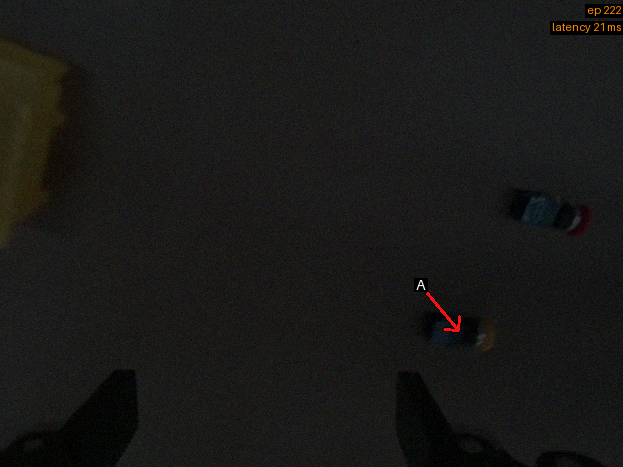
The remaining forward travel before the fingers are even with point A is 37.6 centimetres.
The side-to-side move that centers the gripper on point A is 20.4 centimetres right.
